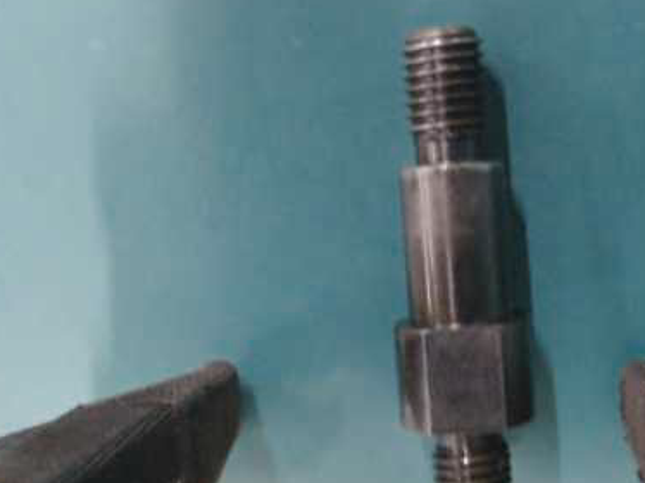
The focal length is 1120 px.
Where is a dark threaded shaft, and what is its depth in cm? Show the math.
Pixel: (440, 54)
Endpoints: (441, 26), (449, 159)
Apparent size = √((449 − 441)² + (159 − 26)²) = 133 px
Real size ≈ 1.7 cm
Distance from the camera = focal length × real size ÷ apparent size = 1120 × 1.7 ÷ 133 = 14.3 cm
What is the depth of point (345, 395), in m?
0.176
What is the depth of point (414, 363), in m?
0.158
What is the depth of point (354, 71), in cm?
16.5
